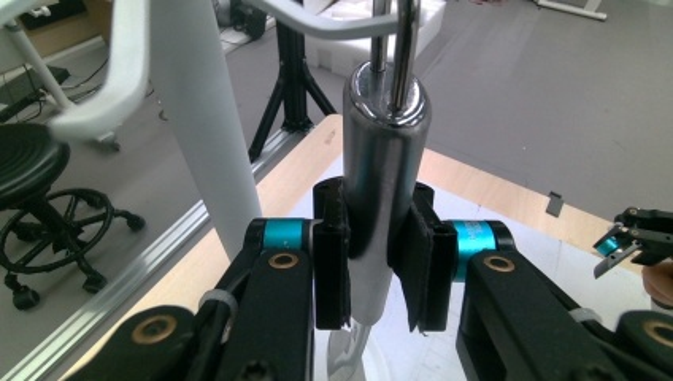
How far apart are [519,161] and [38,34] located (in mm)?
2602

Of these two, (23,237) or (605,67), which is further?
(605,67)

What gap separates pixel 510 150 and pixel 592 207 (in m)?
0.419

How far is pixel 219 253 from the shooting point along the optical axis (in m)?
0.498

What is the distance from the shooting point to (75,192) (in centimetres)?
117.1

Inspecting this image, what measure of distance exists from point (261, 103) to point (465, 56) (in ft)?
4.564

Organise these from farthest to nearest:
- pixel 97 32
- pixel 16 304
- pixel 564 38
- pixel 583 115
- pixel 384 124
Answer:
pixel 564 38
pixel 97 32
pixel 583 115
pixel 16 304
pixel 384 124

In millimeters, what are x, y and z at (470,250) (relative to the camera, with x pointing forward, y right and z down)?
(79, 31, 14)

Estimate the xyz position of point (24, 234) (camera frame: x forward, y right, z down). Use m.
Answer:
(1.151, -1.051, 0.147)

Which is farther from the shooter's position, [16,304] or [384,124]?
[16,304]

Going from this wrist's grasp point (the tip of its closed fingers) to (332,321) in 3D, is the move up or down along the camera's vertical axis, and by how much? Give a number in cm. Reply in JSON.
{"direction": "down", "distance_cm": 2.5}

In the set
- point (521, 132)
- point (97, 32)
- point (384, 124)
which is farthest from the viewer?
point (97, 32)

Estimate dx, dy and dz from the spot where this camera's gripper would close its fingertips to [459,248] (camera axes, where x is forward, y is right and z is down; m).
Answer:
(-0.034, 0.019, 0.006)

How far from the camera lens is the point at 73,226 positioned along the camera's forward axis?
1.097 metres

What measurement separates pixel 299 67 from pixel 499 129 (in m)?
1.065

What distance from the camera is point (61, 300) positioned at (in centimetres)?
107.3

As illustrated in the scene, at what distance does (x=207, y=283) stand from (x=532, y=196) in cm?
55.4

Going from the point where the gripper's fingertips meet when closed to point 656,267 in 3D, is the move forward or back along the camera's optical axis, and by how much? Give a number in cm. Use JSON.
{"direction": "forward", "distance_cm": 21.4}

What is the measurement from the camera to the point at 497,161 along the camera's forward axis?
1.605 m

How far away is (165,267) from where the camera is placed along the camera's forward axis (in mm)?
1169

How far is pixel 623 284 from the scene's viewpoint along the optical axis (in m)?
0.488

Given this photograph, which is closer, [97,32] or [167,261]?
[167,261]

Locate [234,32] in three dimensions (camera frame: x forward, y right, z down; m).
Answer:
(2.200, -0.658, -1.014)

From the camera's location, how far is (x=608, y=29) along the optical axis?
266.4cm

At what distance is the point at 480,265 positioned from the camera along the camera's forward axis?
6.9 centimetres

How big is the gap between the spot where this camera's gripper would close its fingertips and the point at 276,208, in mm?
459

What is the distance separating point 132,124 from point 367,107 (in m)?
1.859
